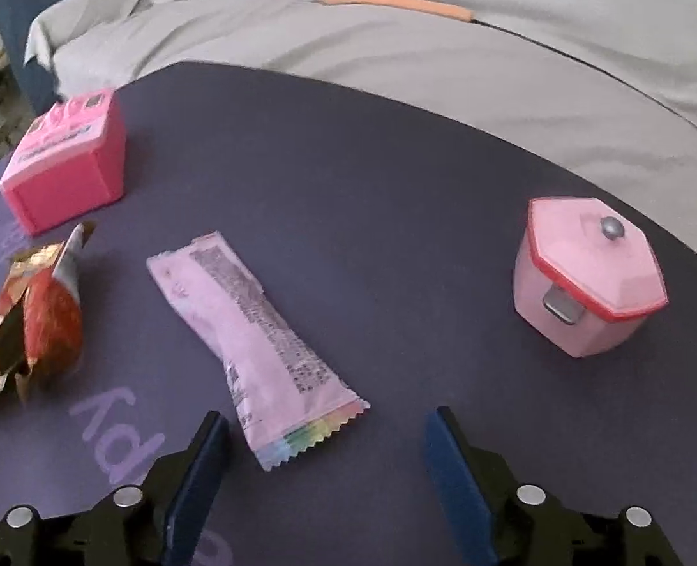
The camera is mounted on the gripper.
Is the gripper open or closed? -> The gripper is open, with a wide gap between its two fingers.
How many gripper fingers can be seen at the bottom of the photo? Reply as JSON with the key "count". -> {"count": 2}
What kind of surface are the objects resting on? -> They are resting on a dark surface with a curved edge and some light purple lettering.
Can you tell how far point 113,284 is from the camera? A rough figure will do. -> approximately 161 mm
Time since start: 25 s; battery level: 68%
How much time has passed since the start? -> 25 seconds have passed since the start.
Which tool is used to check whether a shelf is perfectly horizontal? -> A spirit level
